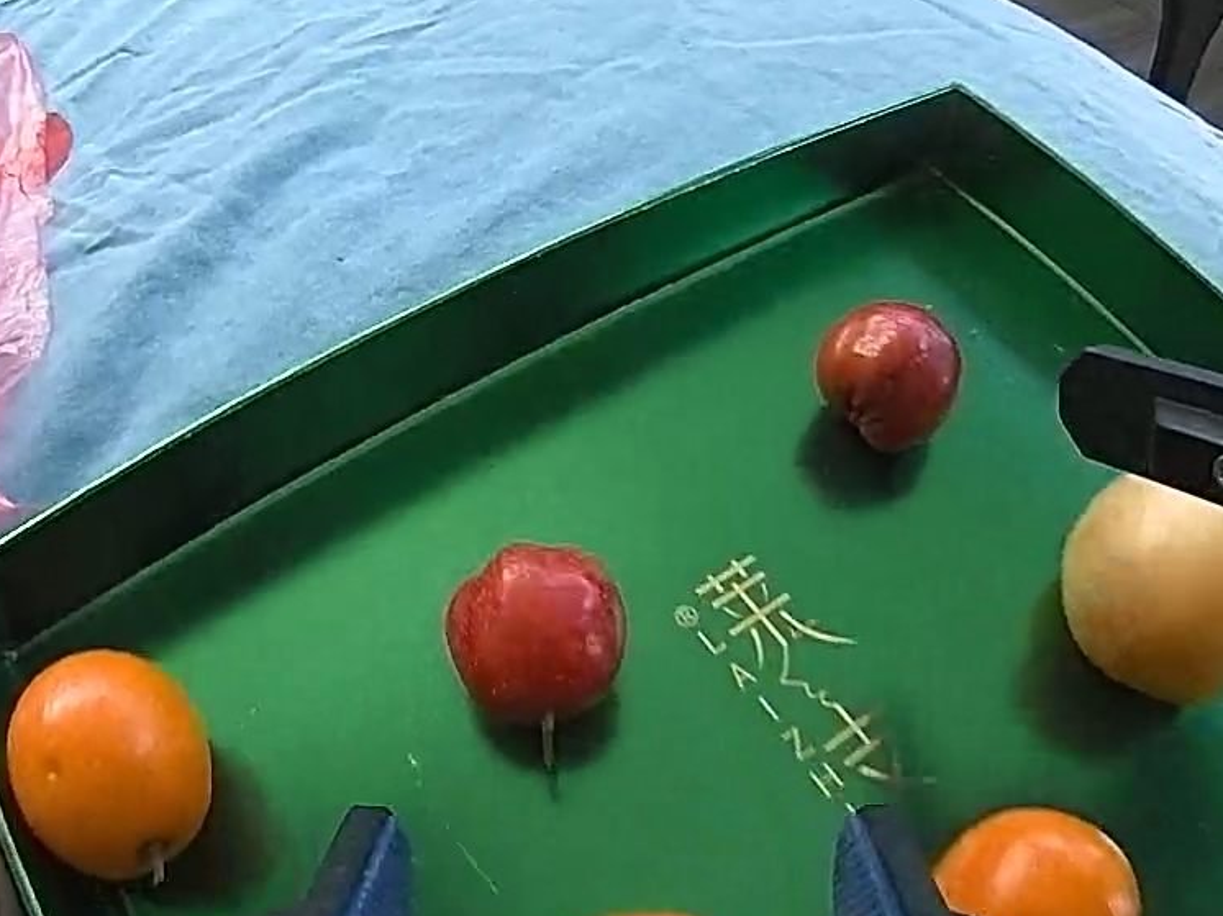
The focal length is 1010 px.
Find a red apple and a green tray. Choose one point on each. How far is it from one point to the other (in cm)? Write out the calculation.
Red apple: pixel (536, 631), depth ≈ 17.6 cm
Green tray: pixel (954, 104), depth ≈ 26.1 cm
Gap in the image plane ≈ 18.6 cm
Depth gap = 26.1 - 17.6 = 8.5 cm
Total distance = √(gap in the image plane² + depth gap²) = √(18.6² + 8.5²) = 20.5 cm
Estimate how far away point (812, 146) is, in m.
0.244
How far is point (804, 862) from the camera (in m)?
0.181
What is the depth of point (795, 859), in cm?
18.2
